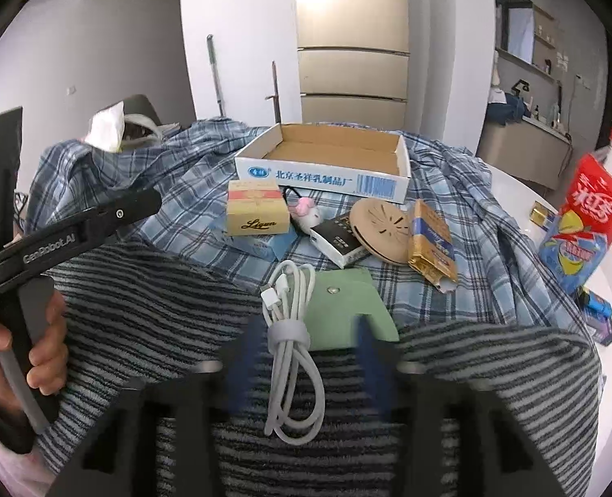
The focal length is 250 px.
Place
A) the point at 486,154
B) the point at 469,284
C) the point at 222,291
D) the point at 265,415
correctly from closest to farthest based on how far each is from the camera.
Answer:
the point at 265,415
the point at 222,291
the point at 469,284
the point at 486,154

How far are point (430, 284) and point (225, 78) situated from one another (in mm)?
1904

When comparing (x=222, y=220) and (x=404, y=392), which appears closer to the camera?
(x=404, y=392)

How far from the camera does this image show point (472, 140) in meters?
1.104

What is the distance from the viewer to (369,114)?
3.559 feet

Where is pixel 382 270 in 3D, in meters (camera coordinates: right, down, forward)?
(0.073, 0.020, 0.229)

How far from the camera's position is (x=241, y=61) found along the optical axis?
134.8 centimetres

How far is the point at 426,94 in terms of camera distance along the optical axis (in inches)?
51.11

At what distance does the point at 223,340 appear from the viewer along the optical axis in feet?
0.514

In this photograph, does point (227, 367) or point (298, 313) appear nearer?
point (227, 367)

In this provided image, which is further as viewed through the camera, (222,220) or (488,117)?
(488,117)

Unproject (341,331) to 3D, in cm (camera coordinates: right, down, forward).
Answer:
(2.3, 5.4, 15.4)

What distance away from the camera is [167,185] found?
368mm

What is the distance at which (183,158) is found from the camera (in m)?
0.412

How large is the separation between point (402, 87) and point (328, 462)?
131.5cm

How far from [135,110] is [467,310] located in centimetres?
130.2

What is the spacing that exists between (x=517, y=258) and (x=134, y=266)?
0.385 metres

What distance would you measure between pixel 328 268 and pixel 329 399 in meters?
0.131

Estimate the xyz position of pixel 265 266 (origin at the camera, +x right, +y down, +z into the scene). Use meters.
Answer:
(-0.038, 0.017, 0.238)

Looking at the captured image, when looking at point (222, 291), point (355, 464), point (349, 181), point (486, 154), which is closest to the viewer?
point (355, 464)

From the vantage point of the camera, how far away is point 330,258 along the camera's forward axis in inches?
9.14

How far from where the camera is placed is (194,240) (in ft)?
0.885

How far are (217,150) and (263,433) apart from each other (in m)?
0.466
